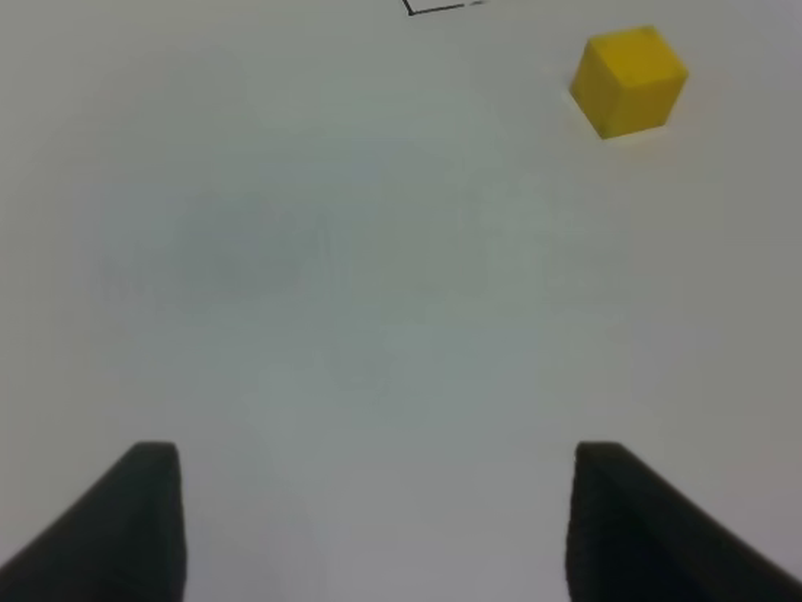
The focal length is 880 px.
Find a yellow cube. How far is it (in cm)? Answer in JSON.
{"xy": [631, 77], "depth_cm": 45.2}
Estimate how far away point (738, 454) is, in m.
0.36
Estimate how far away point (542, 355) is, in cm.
38.7
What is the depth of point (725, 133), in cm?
47.7
